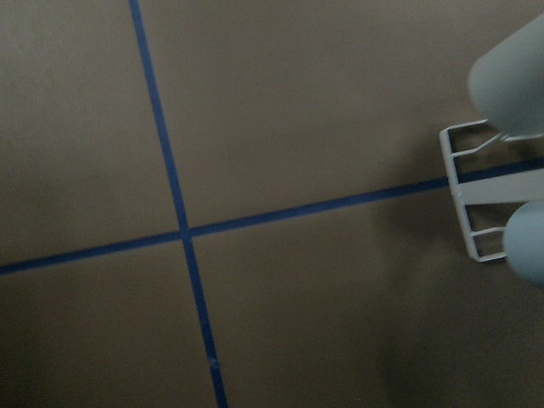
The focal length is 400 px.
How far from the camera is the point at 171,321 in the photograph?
1.246 ft

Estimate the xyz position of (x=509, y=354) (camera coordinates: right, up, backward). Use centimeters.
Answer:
(21.8, -13.6, -36.2)

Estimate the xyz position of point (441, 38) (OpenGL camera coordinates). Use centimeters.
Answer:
(15.2, 15.1, -35.5)

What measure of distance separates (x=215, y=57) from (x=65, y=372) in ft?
1.113

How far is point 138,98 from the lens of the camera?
1.229ft

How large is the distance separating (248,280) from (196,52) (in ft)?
0.720

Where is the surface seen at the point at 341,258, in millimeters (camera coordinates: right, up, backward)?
(64, -49, -368)

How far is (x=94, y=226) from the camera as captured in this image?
381mm

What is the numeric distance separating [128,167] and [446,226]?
0.990ft

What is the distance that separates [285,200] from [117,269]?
0.175 meters

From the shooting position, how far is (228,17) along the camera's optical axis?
1.205 ft

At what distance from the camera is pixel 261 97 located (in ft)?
1.205

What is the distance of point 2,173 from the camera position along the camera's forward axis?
0.385m

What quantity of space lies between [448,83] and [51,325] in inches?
17.34

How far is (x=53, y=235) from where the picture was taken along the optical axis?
0.384 meters

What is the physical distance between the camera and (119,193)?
37.9cm

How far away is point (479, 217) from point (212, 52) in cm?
28.8

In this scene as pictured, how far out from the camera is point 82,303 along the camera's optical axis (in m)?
0.385

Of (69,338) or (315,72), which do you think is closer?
(315,72)
